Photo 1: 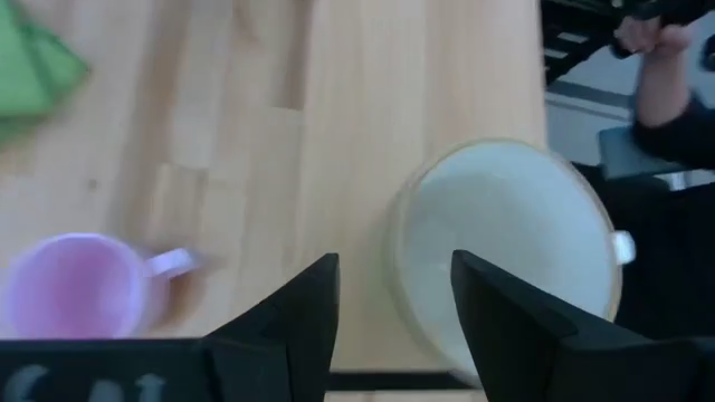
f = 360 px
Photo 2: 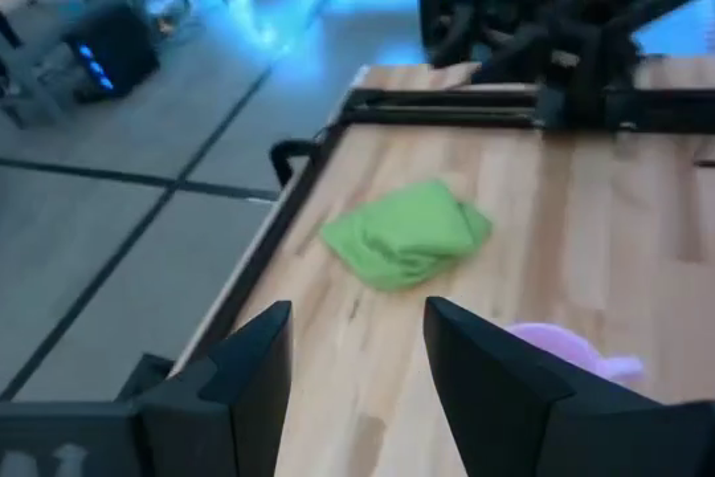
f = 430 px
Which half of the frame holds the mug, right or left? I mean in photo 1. left
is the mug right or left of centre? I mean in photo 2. right
